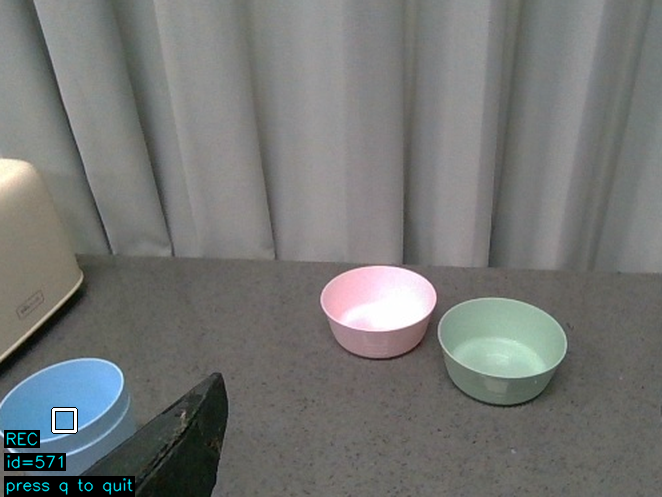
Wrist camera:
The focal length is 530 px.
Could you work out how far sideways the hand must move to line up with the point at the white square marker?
left: 9.7 inches
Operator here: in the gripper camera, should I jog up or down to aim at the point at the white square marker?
down
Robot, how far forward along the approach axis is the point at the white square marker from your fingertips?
7.9 inches
